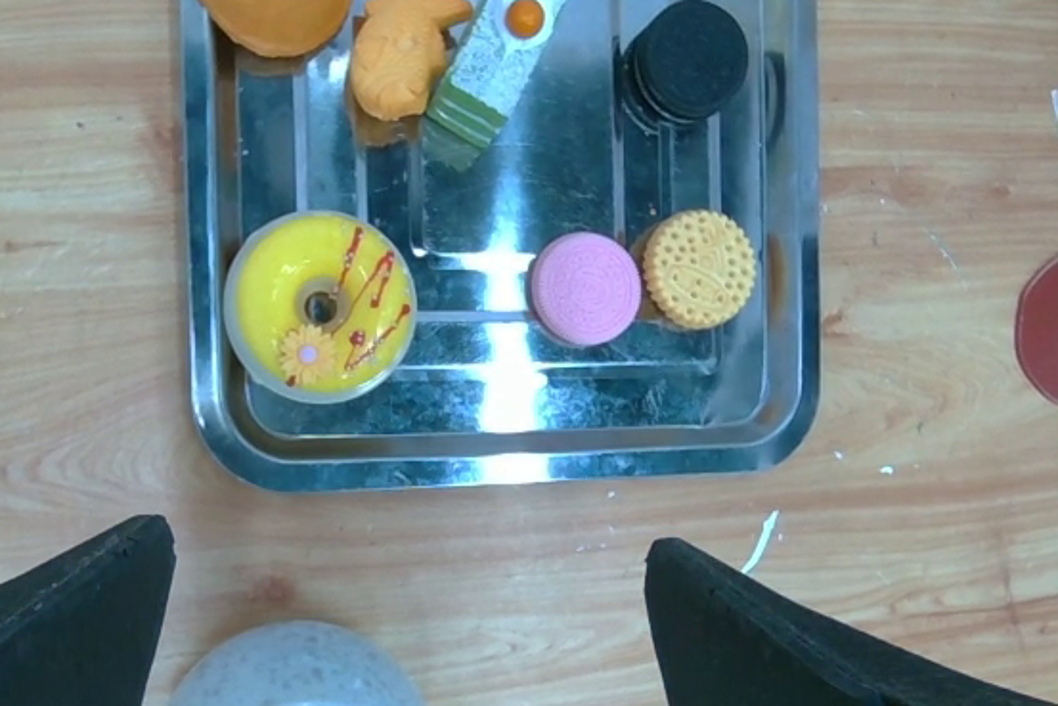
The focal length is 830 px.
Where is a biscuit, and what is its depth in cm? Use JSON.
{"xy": [699, 268], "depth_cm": 33.5}
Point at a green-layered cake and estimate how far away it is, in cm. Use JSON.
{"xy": [475, 81], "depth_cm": 29.0}
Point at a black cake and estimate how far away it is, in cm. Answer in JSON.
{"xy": [685, 62], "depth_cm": 32.9}
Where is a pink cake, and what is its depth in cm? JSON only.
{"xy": [586, 287], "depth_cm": 33.0}
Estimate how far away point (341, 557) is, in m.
0.324
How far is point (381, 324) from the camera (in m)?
0.290
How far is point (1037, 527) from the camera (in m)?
0.387
